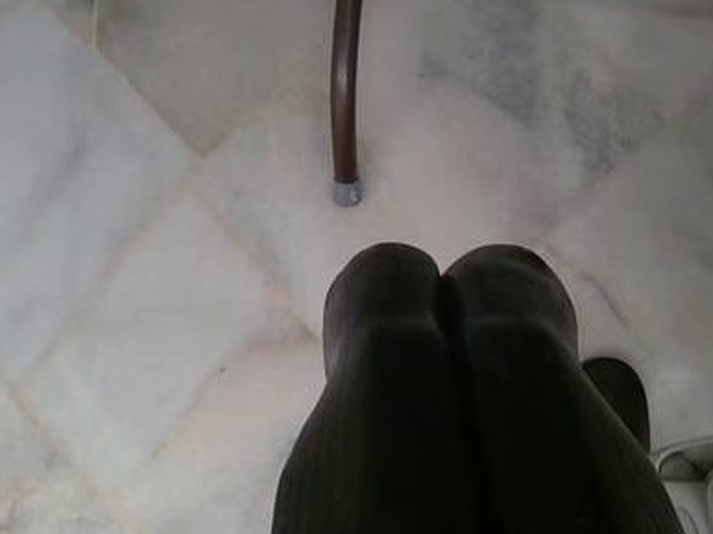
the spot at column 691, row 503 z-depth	13.0 in
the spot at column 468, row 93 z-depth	26.0 in
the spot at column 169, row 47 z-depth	27.9 in
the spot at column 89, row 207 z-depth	27.9 in
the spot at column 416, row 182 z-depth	25.9 in
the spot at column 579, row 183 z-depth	25.1 in
